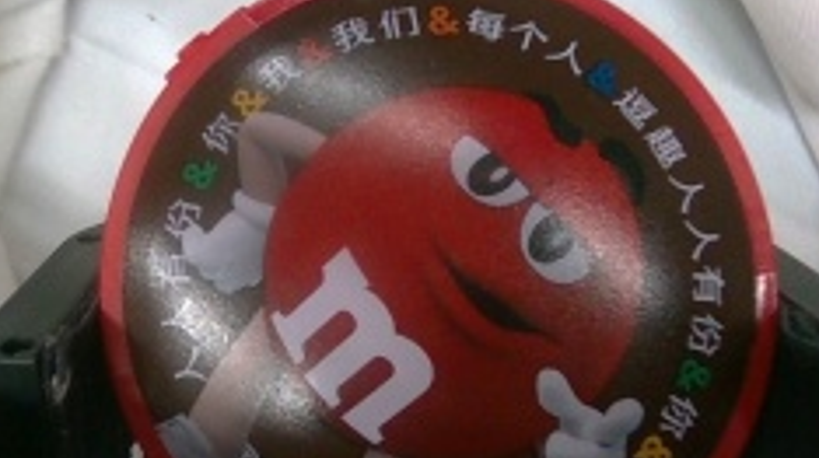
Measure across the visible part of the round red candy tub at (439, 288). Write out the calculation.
Actual span ~ 6.7 cm
Edges: (103, 291), (775, 291)
Span in the image = 775 - 103 = 672 px
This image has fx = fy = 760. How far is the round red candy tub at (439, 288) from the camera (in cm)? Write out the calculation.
Distance = focal length * actual span / span in the image = 760 * 6.7 / 672 = 7.6 cm
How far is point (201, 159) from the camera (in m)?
0.077
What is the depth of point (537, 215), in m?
0.076
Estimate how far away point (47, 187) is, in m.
0.164
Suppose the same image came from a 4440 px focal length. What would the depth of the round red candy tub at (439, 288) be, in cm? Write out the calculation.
Distance = focal length * actual span / span in the image = 4440 * 6.7 / 672 = 44.3 cm
